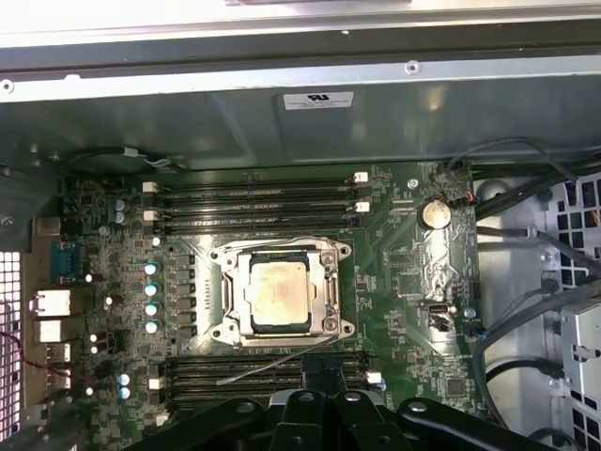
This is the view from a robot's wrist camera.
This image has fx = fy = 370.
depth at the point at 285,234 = 11 inches.
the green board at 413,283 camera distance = 11 inches.
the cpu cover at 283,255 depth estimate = 11 inches.
